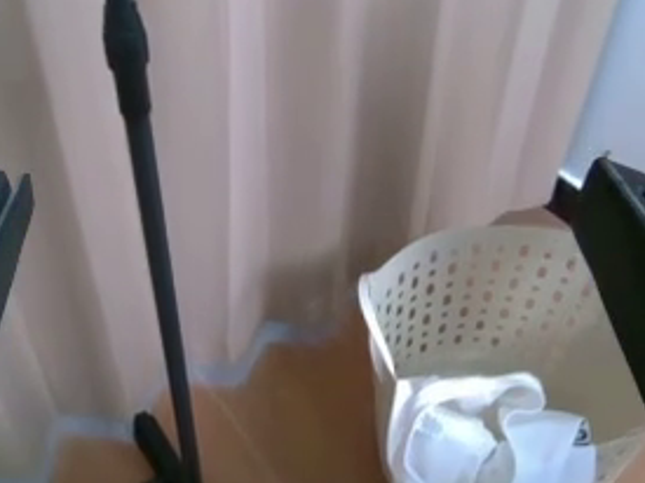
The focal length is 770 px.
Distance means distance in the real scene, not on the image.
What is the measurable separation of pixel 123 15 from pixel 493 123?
0.928 meters

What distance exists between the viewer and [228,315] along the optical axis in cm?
120.6

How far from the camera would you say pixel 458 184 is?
4.739 feet

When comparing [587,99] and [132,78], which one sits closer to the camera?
[132,78]

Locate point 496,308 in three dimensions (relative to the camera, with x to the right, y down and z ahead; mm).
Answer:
(270, 104, 1250)

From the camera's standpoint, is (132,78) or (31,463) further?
(31,463)

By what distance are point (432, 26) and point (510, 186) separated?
53.8 cm

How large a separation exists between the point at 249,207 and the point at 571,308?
1.671ft

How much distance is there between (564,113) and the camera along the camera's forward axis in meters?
1.470

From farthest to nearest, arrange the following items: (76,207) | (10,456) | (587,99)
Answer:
1. (587,99)
2. (10,456)
3. (76,207)

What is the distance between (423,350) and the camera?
1.269 m

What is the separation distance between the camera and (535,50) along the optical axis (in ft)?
4.290

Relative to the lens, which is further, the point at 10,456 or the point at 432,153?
the point at 432,153

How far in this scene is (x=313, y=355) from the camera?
137.5cm

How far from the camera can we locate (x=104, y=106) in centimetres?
83.2

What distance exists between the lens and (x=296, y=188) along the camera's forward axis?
1156mm

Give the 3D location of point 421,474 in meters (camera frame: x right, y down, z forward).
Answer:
(0.106, 0.257, 0.869)

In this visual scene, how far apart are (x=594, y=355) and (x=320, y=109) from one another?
0.554 metres

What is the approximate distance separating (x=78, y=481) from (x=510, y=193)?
97.4cm

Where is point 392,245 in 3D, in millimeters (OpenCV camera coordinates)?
(124, 4, 1423)

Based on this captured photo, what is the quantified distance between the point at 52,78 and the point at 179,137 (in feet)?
0.733

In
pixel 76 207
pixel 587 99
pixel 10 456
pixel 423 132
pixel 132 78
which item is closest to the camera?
pixel 132 78

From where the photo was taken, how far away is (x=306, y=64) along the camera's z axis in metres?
1.000
